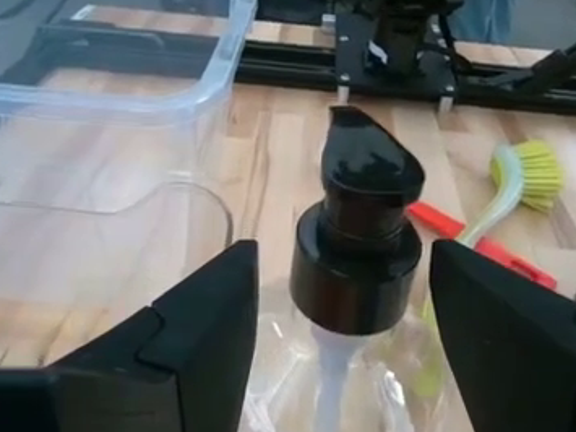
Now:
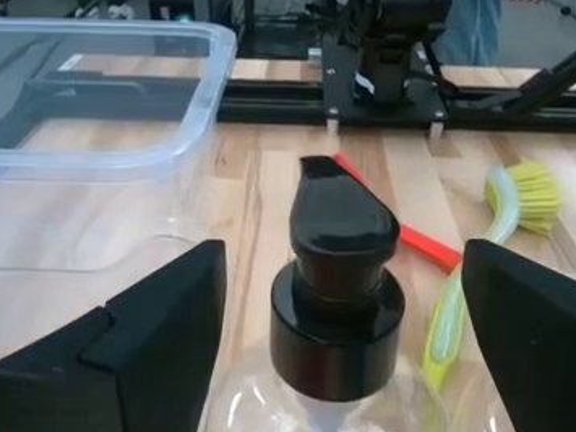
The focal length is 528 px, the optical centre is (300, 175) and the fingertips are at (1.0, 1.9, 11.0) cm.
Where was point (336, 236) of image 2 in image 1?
[366, 177]
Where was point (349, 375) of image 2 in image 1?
[363, 310]
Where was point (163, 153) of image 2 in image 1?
[184, 100]
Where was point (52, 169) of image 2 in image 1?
[72, 108]
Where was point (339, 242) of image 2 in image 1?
[369, 183]
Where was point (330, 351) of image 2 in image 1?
[347, 286]
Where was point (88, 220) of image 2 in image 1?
[104, 162]
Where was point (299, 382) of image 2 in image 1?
[316, 314]
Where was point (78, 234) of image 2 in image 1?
[94, 176]
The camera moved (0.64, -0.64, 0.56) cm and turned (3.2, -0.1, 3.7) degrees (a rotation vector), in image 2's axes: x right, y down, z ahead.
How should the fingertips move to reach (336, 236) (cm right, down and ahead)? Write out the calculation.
In image 1: (366, 177)
Lens distortion: small
Corrected for the turn = (366, 177) rotated by (-3.2, 0.1, -3.7) degrees = (368, 202)
Disparity in y = 202 - 236 = -34 px
Pixels from centre = 202 - 175 = 27 px
Depth = (focal length * move down - pixels from centre * move ahead) / disparity = (528 * (-0.64) - 27 * 0.56) / (-34) = (-337.92 - 15.12) / (-34) = -353.04 / (-34) = 10.4 cm
Right of the camera = (x - centre x) * depth / focal length = (336 - 300) * 10.4 / 528 = 0.7 cm
Down from the camera = (y - centre y) * depth / focal length = (236 - 175) * 10.4 / 528 = 1.2 cm
Offset = (right, down, depth) - fingertips = (0.7, 1.2, 10.4) - (1.0, 1.9, 11.0) = (-0.3, -0.7, -0.6) cm
Is that point where the fingertips would close? yes
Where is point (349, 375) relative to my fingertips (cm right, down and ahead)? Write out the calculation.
In image 1: (363, 310)
Lens distortion: small
Corrected for the turn = (363, 310) rotated by (-3.2, 0.1, -3.7) degrees = (375, 337)
Disparity in y = 337 - 375 = -38 px
Pixels from centre = 337 - 175 = 162 px
Depth = (focal length * move down - pixels from centre * move ahead) / disparity = (528 * (-0.64) - 162 * 0.56) / (-38) = (-337.92 - 90.72) / (-38) = -428.64 / (-38) = 11.3 cm
Right of the camera = (x - centre x) * depth / focal length = (349 - 300) * 11.3 / 528 = 1.0 cm
Down from the camera = (y - centre y) * depth / focal length = (375 - 175) * 11.3 / 528 = 4.3 cm
Offset = (right, down, depth) - fingertips = (1.0, 4.3, 11.3) - (1.0, 1.9, 11.0) = (0.0, 2.4, 0.3) cm
Is that point where the fingertips would close? no
